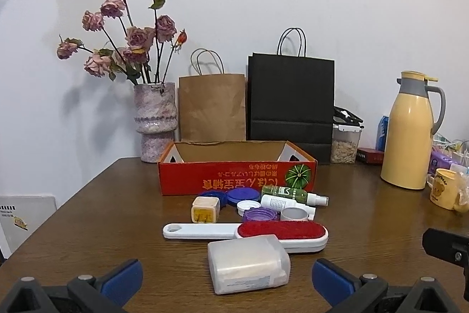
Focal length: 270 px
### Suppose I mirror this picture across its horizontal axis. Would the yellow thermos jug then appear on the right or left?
Right

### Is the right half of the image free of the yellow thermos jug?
No

